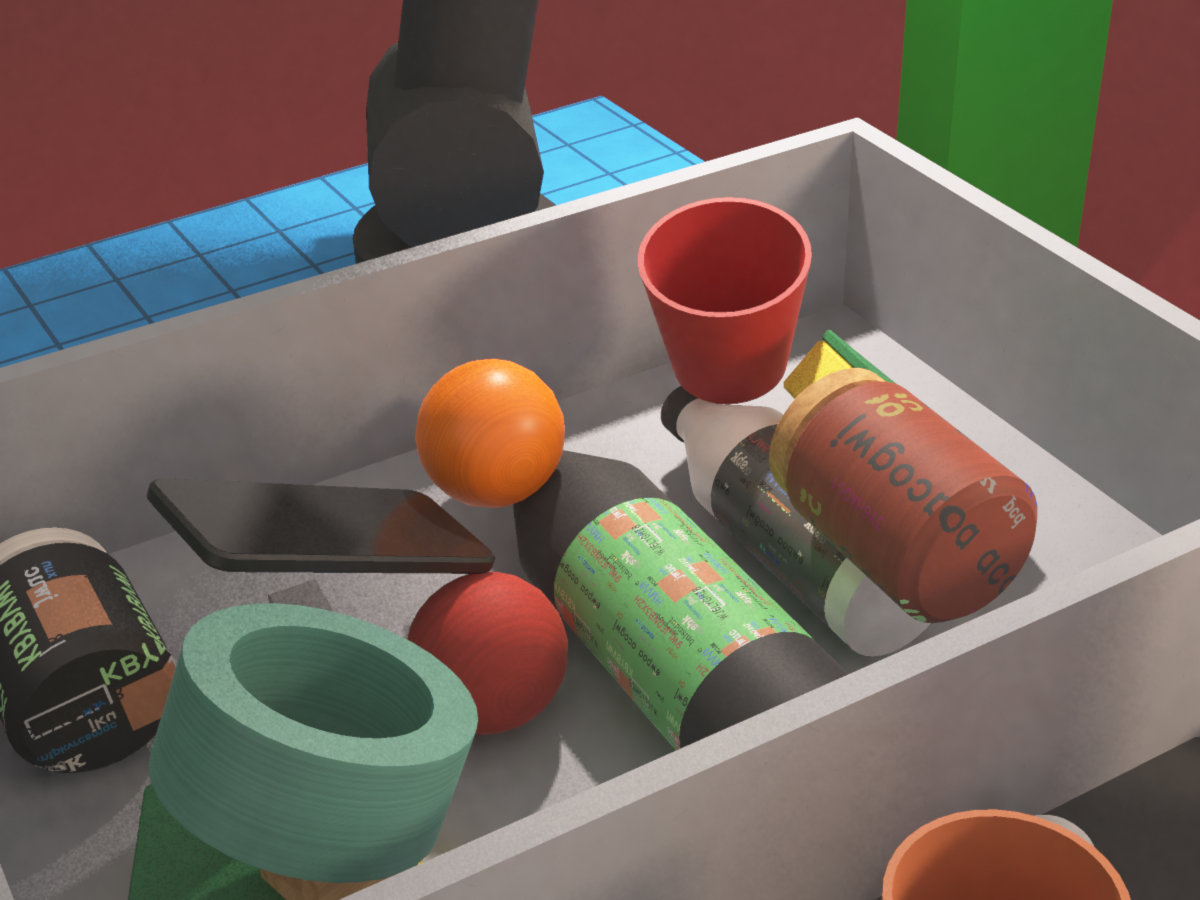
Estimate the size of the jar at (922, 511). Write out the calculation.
Physical size ~ 12.2 cm
Opposite edges: (792, 403), (1009, 583)
Apparent size = sqrt((1009 - 792)**2 + (583 - 403)**2) = 282 px
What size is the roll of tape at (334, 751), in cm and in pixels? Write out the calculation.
Physical size ~ 10.6 cm
Opposite edges: (166, 699), (454, 789)
Apparent size = sqrt((454 - 166)**2 + (789 - 699)**2) = 302 px
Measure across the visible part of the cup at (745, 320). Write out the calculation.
Physical size ~ 10.4 cm
Opposite edges: (705, 200), (769, 391)
Apparent size = sqrt((769 - 705)**2 + (391 - 200)**2) = 201 px
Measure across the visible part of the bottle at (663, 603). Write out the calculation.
Physical size ~ 7.4 cm
Opposite edges: (603, 664), (720, 548)
Apparent size = sqrt((720 - 603)**2 + (664 - 548)**2) = 165 px
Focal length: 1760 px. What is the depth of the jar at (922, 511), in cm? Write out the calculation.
Distance from the camera = focal length * physical size / apparent size = 1760 * 12.2 / 282 = 76.1 cm
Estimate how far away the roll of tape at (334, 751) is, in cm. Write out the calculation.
Distance from the camera = focal length * physical size / apparent size = 1760 * 10.6 / 302 = 61.8 cm
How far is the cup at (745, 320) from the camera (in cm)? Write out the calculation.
Distance from the camera = focal length * physical size / apparent size = 1760 * 10.4 / 201 = 91.1 cm
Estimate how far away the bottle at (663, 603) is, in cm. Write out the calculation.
Distance from the camera = focal length * physical size / apparent size = 1760 * 7.4 / 165 = 78.9 cm
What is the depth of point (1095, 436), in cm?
92.1
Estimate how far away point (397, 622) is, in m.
0.862
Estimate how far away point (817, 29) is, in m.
3.145
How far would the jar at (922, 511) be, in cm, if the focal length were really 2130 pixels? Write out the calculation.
Distance from the camera = focal length * physical size / apparent size = 2130 * 12.2 / 282 = 92.1 cm
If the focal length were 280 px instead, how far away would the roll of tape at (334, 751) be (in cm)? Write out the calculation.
Distance from the camera = focal length * physical size / apparent size = 280 * 10.6 / 302 = 9.8 cm
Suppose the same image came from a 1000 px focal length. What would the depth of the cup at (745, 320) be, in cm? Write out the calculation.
Distance from the camera = focal length * physical size / apparent size = 1000 * 10.4 / 201 = 51.7 cm
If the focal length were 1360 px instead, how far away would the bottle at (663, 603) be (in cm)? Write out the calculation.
Distance from the camera = focal length * physical size / apparent size = 1360 * 7.4 / 165 = 61.0 cm
